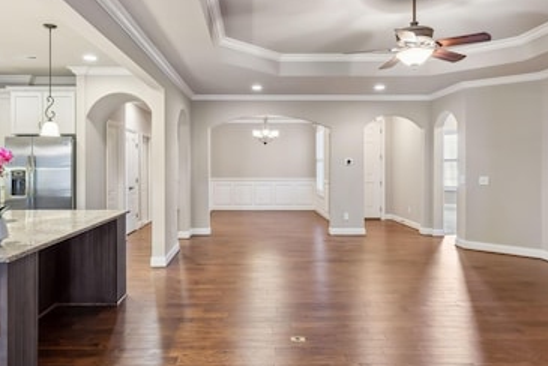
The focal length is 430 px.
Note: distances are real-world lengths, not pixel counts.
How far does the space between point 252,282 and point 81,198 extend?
269 cm

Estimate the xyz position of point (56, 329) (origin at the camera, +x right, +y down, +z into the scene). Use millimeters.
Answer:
(-1803, 1201, 3514)

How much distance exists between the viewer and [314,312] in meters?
4.02

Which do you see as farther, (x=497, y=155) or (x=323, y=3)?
(x=497, y=155)

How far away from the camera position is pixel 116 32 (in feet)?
11.2

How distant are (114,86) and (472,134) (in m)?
5.34

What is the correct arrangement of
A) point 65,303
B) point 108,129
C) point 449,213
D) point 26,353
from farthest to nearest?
1. point 449,213
2. point 108,129
3. point 65,303
4. point 26,353

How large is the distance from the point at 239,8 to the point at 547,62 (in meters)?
4.04

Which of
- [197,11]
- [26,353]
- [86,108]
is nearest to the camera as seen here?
[26,353]

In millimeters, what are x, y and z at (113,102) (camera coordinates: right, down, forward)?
(-2355, -1176, 6120)

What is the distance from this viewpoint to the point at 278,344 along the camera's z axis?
3.32 metres

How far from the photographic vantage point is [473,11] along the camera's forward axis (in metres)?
4.48

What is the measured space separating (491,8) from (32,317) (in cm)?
481

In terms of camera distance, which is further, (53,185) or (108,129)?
(108,129)

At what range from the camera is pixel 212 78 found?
6214 mm

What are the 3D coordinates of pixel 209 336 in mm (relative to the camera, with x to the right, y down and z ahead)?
(-522, 1210, 3438)

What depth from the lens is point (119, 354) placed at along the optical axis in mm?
3082

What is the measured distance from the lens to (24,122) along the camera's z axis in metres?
5.83

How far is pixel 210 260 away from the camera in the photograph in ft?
19.9

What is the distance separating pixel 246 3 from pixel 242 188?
8541mm

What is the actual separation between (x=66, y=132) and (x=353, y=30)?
3986mm

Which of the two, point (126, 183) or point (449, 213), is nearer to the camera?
point (126, 183)

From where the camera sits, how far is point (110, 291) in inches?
161
